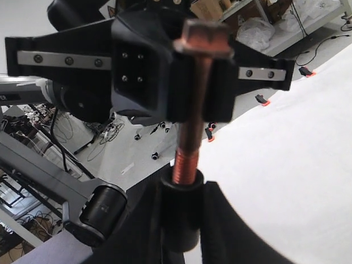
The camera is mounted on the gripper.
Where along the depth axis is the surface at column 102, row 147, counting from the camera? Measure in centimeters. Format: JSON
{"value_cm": 394.1}
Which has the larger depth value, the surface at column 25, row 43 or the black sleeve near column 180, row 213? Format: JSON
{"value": "surface at column 25, row 43"}
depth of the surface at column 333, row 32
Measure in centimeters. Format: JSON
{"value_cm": 237.0}
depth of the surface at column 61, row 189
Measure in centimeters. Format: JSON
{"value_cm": 50.3}
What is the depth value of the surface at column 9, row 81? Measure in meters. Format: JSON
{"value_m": 0.375}
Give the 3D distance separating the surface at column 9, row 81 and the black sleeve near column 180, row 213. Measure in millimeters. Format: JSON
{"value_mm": 364}
